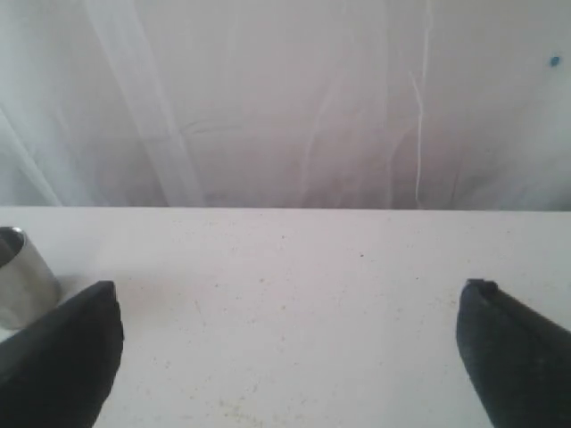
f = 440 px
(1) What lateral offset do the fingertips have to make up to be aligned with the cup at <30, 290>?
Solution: 9.9in left.
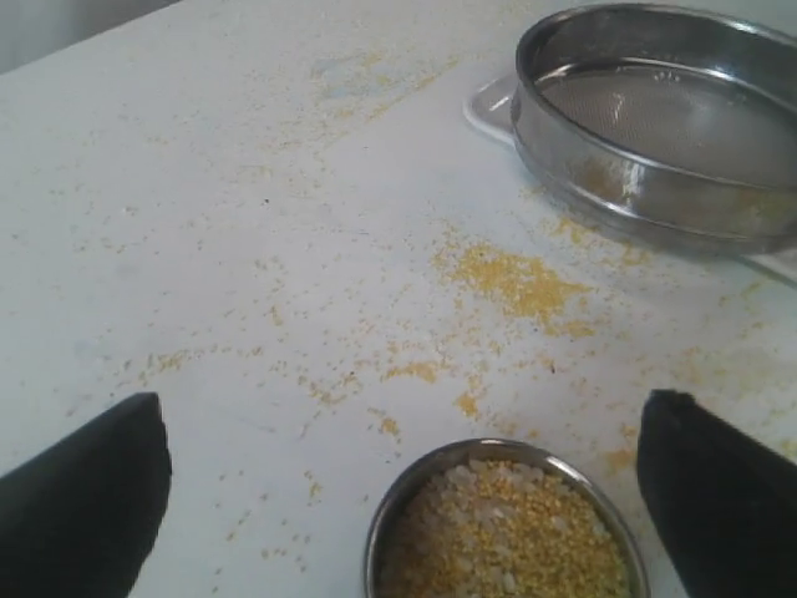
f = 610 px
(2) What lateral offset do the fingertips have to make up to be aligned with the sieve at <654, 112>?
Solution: 6.6in right.
